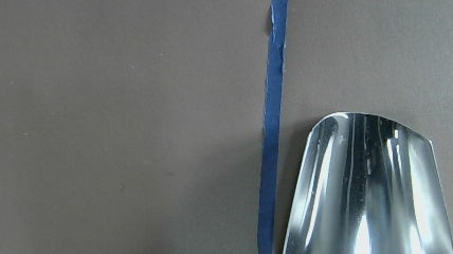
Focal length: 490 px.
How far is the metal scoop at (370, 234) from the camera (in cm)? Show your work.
Actual size ≈ 9.5 cm
Endpoints: (286, 234), (451, 234)
Apparent size = 451 - 286 = 165 px
Distance = focal length · actual size / apparent size = 490 · 9.5 / 165 = 28.2 cm
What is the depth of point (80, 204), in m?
0.319
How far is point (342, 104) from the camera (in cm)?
30.4
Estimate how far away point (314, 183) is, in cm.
29.6
